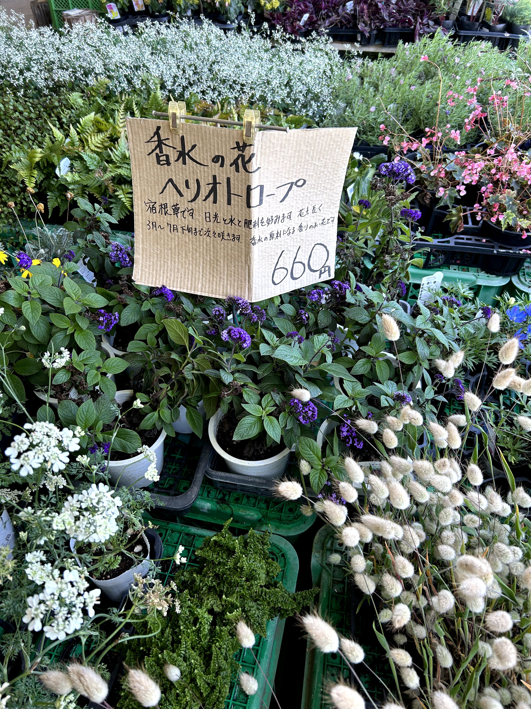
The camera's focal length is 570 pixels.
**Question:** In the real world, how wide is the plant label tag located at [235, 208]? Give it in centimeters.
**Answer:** Looks like 24.7 centimeters.

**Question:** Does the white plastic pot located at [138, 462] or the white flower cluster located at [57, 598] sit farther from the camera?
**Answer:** The more distant is the white plastic pot.

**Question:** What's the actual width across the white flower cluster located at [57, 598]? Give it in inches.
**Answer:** Approximately 3.2 inches.

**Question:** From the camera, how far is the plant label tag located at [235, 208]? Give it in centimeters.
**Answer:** It's 67.7 centimeters away.

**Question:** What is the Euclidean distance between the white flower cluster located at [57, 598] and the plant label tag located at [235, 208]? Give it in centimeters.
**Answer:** Somewhere around 45.9 centimeters.

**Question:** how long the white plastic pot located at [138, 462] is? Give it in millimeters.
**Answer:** I'd say 132 millimeters.

